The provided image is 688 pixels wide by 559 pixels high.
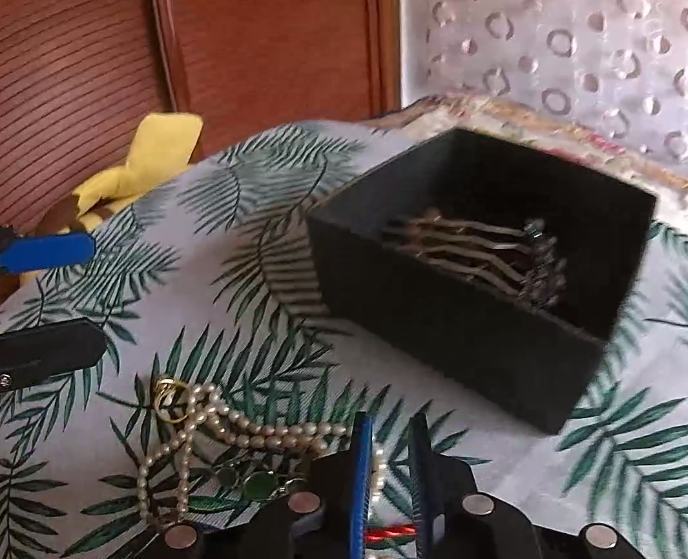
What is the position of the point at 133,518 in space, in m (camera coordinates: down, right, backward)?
(0.093, -0.091, -0.126)

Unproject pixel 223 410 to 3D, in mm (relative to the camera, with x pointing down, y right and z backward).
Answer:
(54, -53, -160)

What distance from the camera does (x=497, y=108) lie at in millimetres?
1224

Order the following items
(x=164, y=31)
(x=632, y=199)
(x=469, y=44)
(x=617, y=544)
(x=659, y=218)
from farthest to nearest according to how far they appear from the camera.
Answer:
(x=469, y=44), (x=659, y=218), (x=164, y=31), (x=632, y=199), (x=617, y=544)

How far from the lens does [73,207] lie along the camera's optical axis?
1.558 feet

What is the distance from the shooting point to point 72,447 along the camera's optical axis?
0.503 ft

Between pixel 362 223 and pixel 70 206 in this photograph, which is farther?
pixel 70 206

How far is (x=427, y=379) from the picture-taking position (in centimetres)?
16.3

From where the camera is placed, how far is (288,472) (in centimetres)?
13.8

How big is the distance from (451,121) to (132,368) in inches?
45.99

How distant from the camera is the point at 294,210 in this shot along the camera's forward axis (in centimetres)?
28.5

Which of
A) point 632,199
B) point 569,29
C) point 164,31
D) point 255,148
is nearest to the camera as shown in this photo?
point 632,199

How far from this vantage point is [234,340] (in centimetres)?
19.5

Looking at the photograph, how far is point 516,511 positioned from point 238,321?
168mm

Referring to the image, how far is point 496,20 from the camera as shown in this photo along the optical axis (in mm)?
1620

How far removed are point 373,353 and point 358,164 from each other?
20.4cm

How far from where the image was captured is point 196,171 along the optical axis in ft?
1.227

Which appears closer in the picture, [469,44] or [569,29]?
[569,29]

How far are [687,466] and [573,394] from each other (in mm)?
77

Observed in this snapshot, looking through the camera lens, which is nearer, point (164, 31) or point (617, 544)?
point (617, 544)

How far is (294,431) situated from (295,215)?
0.167 m

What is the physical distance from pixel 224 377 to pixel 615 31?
6.762 ft

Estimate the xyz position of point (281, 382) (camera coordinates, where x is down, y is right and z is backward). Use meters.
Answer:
(0.045, -0.028, -0.172)
